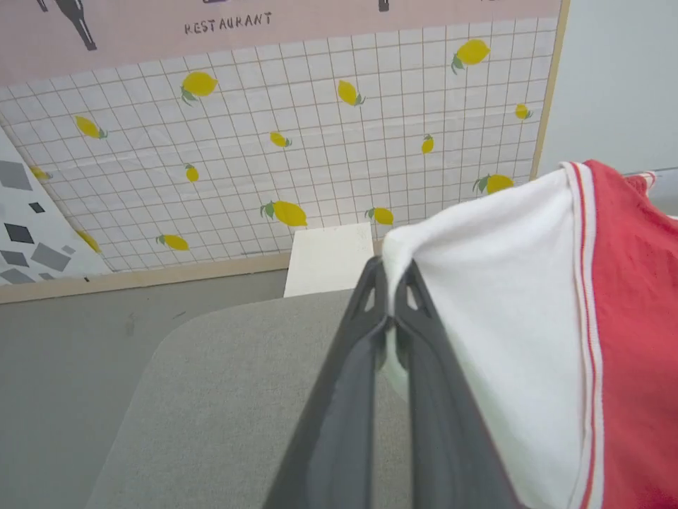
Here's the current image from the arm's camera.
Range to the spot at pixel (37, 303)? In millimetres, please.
Somewhere near 1218mm.
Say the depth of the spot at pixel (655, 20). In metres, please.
Roughly 0.784m from the viewpoint.
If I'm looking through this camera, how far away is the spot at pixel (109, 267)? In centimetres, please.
Looks like 110.0cm.
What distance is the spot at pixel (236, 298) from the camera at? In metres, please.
The depth is 1.046m.
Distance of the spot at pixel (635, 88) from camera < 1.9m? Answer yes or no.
yes
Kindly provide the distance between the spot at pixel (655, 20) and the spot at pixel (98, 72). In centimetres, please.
Roughly 137.8cm.
